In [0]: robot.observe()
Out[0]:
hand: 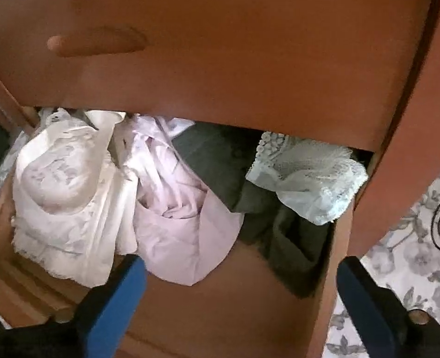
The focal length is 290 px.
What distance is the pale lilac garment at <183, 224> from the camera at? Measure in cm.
25.2

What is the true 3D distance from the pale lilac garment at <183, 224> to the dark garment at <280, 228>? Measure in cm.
9.0

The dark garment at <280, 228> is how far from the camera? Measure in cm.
20.8

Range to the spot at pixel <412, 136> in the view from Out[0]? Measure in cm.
13.1

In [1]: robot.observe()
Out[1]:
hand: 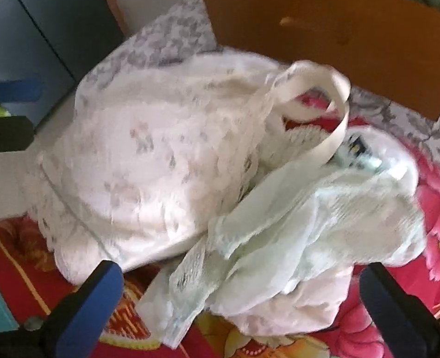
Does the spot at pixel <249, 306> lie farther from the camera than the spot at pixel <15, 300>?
Yes

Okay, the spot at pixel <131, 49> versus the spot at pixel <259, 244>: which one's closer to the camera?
spot at pixel <259, 244>

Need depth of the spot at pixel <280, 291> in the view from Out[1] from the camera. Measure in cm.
14.7

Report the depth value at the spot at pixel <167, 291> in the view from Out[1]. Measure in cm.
15.5

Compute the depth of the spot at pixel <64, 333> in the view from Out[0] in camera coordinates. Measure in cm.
6.3

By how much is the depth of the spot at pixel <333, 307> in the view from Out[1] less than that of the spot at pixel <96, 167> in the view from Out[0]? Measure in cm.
7.9

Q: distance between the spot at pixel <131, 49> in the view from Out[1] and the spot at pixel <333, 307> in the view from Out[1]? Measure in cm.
84.3

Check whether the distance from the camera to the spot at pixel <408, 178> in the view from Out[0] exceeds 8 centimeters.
Yes

